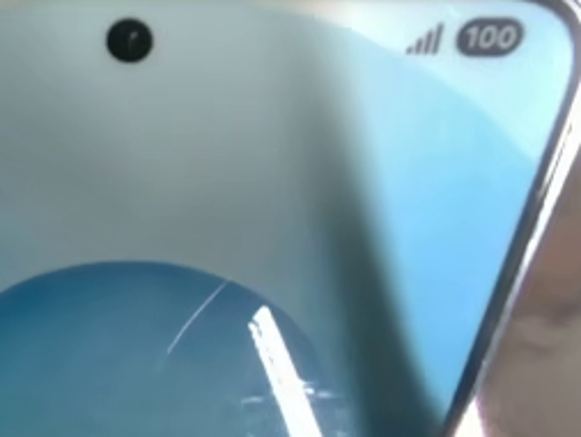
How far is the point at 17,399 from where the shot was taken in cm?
7.3

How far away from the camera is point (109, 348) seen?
7.1 cm

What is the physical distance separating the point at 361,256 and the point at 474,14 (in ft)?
0.074

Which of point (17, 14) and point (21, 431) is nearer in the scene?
point (17, 14)

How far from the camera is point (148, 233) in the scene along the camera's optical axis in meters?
0.065

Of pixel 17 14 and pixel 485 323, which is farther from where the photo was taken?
pixel 485 323

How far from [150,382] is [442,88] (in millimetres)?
39

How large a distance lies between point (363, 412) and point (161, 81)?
42 mm

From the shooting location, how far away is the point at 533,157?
0.218 feet

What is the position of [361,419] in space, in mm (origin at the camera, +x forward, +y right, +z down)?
(81, 7, 21)

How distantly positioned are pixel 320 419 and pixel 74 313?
29 millimetres

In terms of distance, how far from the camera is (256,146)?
2.43 inches

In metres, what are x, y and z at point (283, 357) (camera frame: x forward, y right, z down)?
(0.075, -0.001, 0.014)

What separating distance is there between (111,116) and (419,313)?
3.5cm

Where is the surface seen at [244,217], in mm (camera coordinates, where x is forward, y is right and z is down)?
(66, -4, 0)

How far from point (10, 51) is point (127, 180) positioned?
14 mm

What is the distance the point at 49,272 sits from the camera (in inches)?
2.58

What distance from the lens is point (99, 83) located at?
5.7 centimetres

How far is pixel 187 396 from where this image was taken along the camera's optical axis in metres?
0.077

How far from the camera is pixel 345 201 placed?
66 mm
